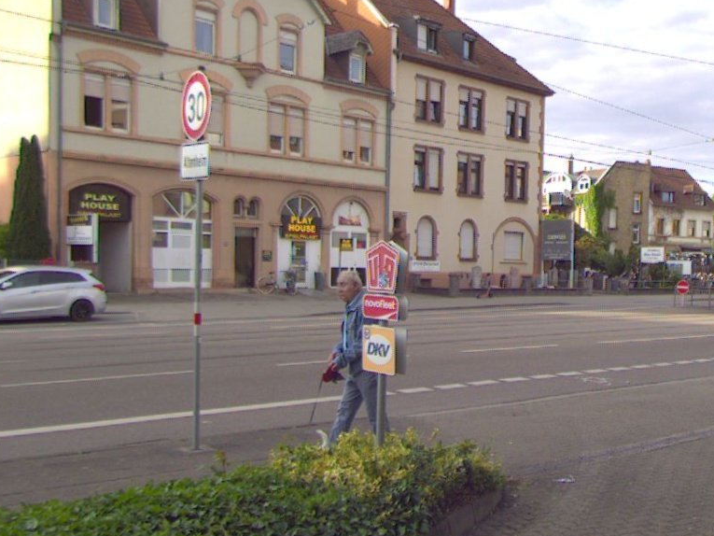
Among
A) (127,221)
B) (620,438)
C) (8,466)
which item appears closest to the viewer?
(8,466)

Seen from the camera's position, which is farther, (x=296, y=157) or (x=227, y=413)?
(x=296, y=157)

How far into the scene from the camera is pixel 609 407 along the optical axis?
10.9 metres

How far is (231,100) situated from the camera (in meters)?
39.7

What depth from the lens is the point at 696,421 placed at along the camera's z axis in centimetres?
997

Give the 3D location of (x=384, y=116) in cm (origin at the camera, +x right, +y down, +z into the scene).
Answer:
(147, -702, 4502)

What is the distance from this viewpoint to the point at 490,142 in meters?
50.2

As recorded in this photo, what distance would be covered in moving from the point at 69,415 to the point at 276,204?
30.8 metres

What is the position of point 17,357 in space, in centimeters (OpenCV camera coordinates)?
(-531, 140, 1566)

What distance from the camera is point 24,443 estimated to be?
934 centimetres

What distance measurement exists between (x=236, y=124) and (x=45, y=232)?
30.0 feet

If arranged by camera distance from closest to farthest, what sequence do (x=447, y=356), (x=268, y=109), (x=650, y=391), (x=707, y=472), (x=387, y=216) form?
(x=707, y=472) < (x=650, y=391) < (x=447, y=356) < (x=268, y=109) < (x=387, y=216)

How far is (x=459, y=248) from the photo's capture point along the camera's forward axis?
1934 inches

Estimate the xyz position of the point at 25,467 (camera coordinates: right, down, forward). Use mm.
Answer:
(-2554, 1516, 7662)

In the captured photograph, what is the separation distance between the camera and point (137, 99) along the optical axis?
3701 cm

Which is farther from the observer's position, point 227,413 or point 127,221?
point 127,221

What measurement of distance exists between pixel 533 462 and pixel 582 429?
1881 millimetres

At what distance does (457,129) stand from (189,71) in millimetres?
40735

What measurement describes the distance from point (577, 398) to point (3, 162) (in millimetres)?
30510

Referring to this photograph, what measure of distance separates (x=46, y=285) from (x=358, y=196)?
19.8m

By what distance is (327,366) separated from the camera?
26.0ft

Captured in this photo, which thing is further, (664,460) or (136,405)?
(136,405)

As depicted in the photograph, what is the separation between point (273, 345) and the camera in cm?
1770
